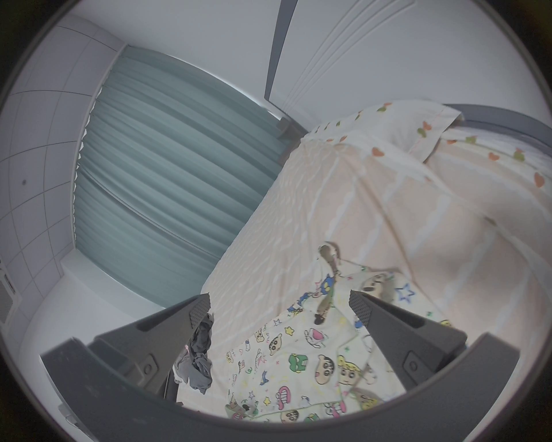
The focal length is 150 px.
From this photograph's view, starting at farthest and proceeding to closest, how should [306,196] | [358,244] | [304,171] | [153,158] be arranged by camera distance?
1. [153,158]
2. [304,171]
3. [306,196]
4. [358,244]

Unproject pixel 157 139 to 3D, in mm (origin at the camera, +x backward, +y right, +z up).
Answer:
(-1138, -1186, 820)

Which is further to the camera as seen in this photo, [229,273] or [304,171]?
[229,273]

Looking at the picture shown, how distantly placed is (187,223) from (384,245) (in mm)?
1786

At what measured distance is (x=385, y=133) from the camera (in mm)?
222

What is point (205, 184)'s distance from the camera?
4.676ft

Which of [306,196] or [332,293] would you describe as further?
[306,196]

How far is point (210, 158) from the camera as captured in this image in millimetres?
1332

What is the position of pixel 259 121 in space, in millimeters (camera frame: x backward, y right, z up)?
(-1289, -155, 972)

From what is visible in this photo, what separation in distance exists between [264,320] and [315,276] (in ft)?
0.735

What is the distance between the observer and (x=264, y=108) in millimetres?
1218

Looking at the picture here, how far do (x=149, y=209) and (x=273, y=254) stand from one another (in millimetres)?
1692

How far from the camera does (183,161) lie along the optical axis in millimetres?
1291

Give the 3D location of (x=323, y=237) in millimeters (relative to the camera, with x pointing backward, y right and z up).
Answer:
(-305, 101, -35)

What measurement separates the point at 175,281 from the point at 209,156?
1.751m

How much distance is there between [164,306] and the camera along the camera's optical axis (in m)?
1.942

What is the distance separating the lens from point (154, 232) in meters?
1.496

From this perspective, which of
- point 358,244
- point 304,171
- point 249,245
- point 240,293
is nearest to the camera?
point 358,244

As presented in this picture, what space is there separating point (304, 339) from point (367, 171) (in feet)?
1.100

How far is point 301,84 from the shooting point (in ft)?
1.695

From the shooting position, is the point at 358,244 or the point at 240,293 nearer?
the point at 358,244

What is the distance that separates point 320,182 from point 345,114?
44.1cm

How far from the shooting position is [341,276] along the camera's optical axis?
247 millimetres
